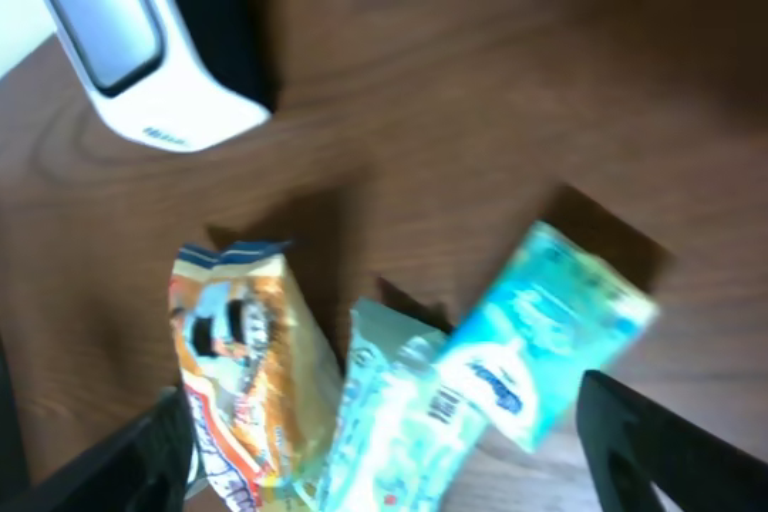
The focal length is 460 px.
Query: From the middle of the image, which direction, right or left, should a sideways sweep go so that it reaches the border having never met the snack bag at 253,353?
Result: right
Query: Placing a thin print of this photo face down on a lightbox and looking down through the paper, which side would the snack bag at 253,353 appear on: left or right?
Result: right
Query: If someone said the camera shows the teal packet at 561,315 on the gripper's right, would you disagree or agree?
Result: agree
